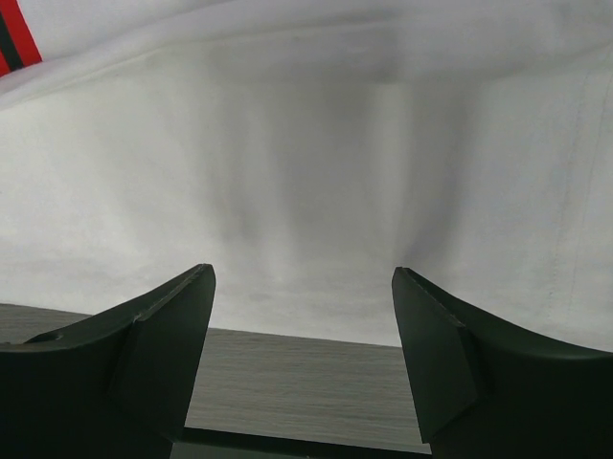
- Please estimate the fingertips' distance from the white cloth at (305, 147). Answer in a sentence.
- It measures 0.049 metres.
